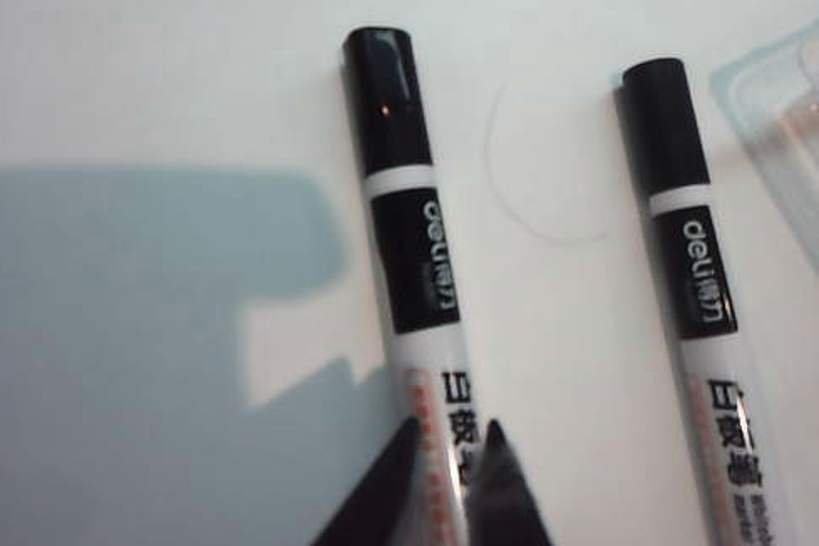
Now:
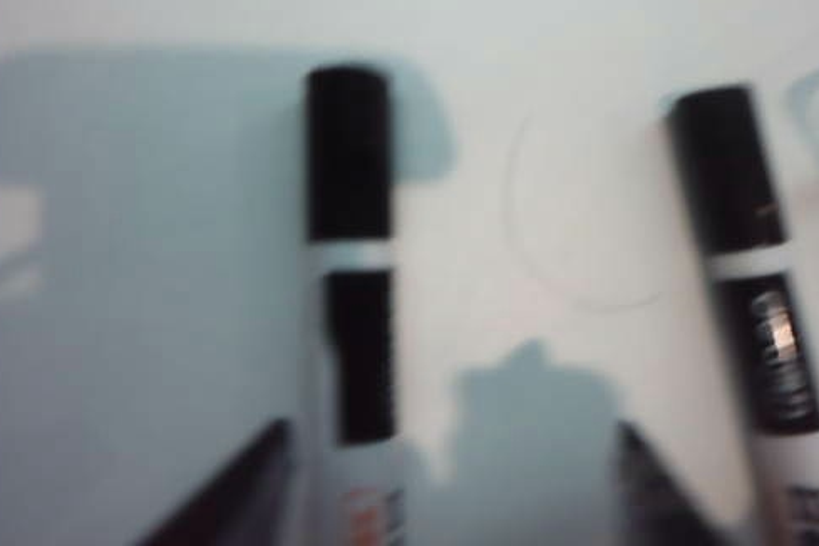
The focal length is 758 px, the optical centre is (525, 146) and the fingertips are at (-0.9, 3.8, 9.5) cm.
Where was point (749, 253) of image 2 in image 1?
[680, 190]
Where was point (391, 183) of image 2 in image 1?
[425, 122]
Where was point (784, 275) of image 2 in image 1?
[706, 207]
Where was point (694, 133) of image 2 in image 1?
[636, 96]
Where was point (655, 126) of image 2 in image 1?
[607, 97]
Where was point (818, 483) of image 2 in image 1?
[730, 376]
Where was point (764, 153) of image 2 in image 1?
[692, 113]
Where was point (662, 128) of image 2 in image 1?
[612, 98]
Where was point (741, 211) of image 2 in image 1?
[673, 158]
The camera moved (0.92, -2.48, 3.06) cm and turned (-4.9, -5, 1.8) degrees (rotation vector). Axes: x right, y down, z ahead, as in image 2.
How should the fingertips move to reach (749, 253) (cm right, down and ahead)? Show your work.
Same point in image 1: (680, 190)
Lens distortion: small
Without the rotation = (680, 190) rotated by (4.9, 5, -1.8) degrees = (750, 119)
Disparity in y = 119 - 253 = -134 px
Pixels from centre = 119 - 146 = -27 px
Depth = (focal length × move down - pixels from centre × move ahead) / disparity = (758 × (-2.48) - (-27) × 3.06) / (-134) = (-1879.84 - (-82.62)) / (-134) = -1797.22 / (-134) = 13.4 cm
Right of the camera = (x - centre x) × depth / focal length = (749 - 525) × 13.4 / 758 = 4.0 cm
Down from the camera = (y - centre y) × depth / focal length = (253 - 146) × 13.4 / 758 = 1.9 cm
Offset = (right, down, depth) - fingertips = (4.0, 1.9, 13.4) - (-0.9, 3.8, 9.5) = (4.9, -1.9, 3.9) cm
Between the fingers? no
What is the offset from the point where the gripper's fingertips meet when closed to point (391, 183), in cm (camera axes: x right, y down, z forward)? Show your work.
Same point in image 1: (425, 122)
Lens distortion: small
Without the rotation = (425, 122) rotated by (4.9, 5, -1.8) degrees = (490, 59)
Disparity in y = 59 - 183 = -124 px
Pixels from centre = 59 - 146 = -87 px
Depth = (focal length × move down - pixels from centre × move ahead) / disparity = (758 × (-2.48) - (-87) × 3.06) / (-124) = (-1879.84 - (-266.22)) / (-124) = -1613.62 / (-124) = 13.0 cm
Right of the camera = (x - centre x) × depth / focal length = (391 - 525) × 13.0 / 758 = -2.3 cm
Down from the camera = (y - centre y) × depth / focal length = (183 - 146) × 13.0 / 758 = 0.6 cm
Offset = (right, down, depth) - fingertips = (-2.3, 0.6, 13.0) - (-0.9, 3.8, 9.5) = (-1.4, -3.2, 3.5) cm
Between the fingers? no
